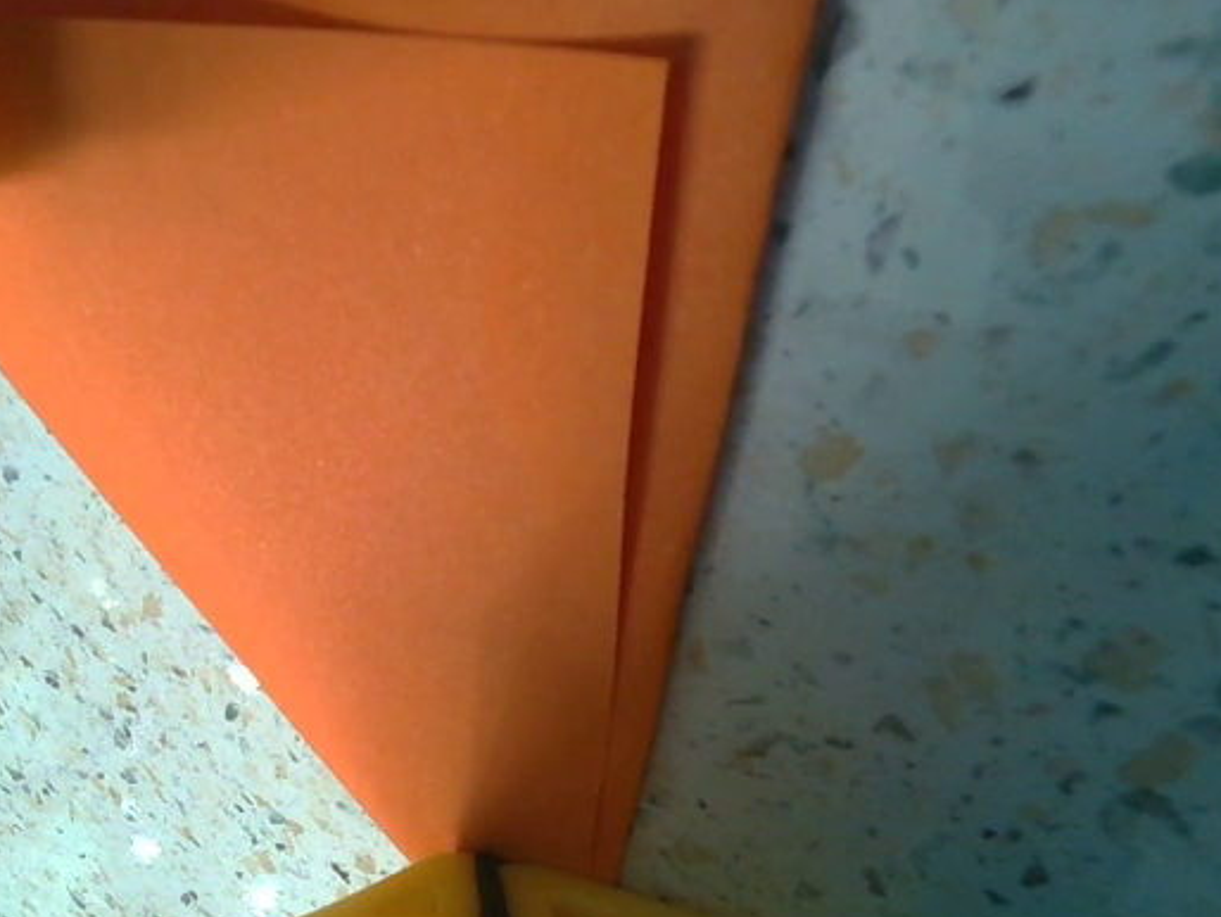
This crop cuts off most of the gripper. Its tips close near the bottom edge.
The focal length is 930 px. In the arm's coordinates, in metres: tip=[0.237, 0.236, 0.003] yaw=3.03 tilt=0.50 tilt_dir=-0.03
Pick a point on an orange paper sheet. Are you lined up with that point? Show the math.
Orange paper sheet: pixel (730, 39)
Spot straight below the gripper: (503, 904)
Gap right in the picture: about 0.016 m
Gap up in the picture: about 0.075 m
Picture right, in the arm's axes = (cos(yaw), sin(yaw)) = (cos(3.03), sin(3.03)) = (-0.994, 0.111)
Picture up, in the arm's axes = (-sin(yaw), cos(yaw)) = (-0.111, -0.994)
Move = gap right * picture right + gap up * picture up = 0.016 * (-0.994, 0.111) + 0.075 * (-0.111, -0.994) = (-0.024, -0.073) m
Target = tip + move = (0.237, 0.236) + (-0.024, -0.073) = (0.213, 0.163) m
Length of the move = sqrt((-0.024)^2 + (-0.073)^2) = 0.077 m
Lined up (within 0.02 m)? 0.077 >= 0.02, so no
